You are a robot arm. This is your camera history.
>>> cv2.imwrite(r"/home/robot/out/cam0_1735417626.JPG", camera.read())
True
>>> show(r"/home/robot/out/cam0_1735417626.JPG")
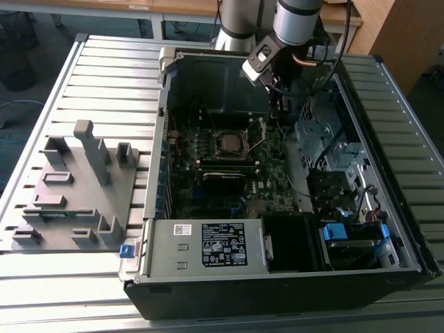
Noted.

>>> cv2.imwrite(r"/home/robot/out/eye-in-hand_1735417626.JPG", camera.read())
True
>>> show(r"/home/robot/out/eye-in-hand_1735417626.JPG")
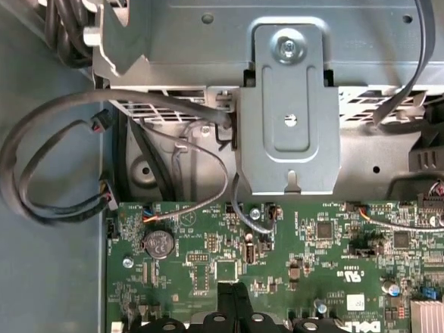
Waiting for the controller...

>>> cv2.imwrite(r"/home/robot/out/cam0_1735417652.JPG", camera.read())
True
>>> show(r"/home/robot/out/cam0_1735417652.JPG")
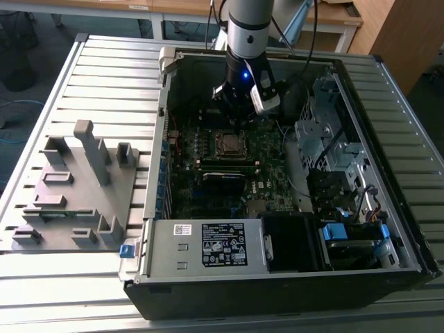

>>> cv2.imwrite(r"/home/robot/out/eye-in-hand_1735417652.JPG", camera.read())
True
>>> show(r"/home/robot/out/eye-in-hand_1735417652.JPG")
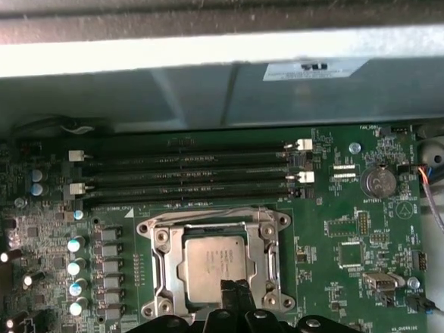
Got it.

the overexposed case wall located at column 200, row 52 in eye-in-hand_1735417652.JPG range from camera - 2 in
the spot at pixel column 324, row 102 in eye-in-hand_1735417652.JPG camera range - 6 in
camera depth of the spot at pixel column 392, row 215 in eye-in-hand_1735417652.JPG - 8 in
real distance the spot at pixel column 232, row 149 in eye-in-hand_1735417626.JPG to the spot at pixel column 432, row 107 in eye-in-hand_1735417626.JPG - 5 in
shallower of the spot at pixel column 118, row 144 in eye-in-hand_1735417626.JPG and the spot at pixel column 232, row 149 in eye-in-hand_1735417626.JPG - the spot at pixel column 232, row 149 in eye-in-hand_1735417626.JPG
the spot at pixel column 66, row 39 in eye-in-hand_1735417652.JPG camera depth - 2 in
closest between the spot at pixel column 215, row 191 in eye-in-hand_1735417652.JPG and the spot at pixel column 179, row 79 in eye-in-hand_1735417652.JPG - the spot at pixel column 179, row 79 in eye-in-hand_1735417652.JPG
